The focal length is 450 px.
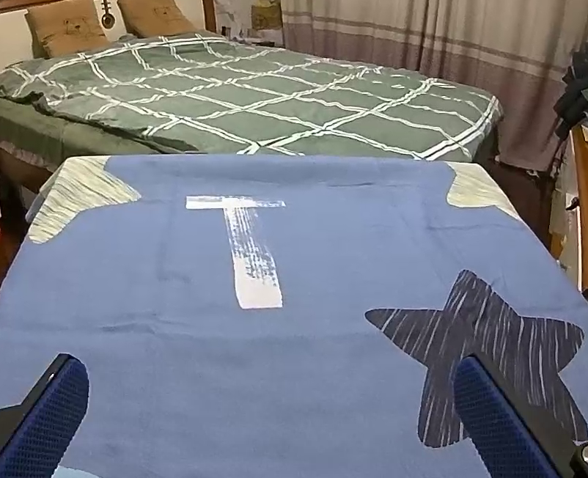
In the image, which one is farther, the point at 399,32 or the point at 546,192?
the point at 399,32

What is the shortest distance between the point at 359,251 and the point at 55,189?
0.39 m

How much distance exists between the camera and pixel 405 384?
12.74 inches

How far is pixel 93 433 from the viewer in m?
0.26

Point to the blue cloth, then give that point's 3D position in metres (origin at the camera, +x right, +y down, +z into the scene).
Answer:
[270, 399], at (-0.016, 0.113, 0.304)

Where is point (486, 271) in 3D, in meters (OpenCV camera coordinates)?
(0.209, 0.035, 0.458)

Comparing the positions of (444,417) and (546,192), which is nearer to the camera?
(444,417)

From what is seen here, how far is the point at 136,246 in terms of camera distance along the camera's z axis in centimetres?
44.6

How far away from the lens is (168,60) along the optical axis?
2254 mm

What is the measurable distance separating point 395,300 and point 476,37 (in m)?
2.96

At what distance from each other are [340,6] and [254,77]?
1614 millimetres

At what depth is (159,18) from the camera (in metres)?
2.48

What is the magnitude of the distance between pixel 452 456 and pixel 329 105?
1.51 metres

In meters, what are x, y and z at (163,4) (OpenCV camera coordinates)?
(-0.812, -1.506, 2.519)

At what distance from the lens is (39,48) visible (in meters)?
1.95

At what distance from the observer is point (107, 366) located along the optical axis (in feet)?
1.02

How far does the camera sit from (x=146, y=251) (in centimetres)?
44.2

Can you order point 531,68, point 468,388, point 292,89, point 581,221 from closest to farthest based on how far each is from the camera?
point 468,388
point 581,221
point 292,89
point 531,68
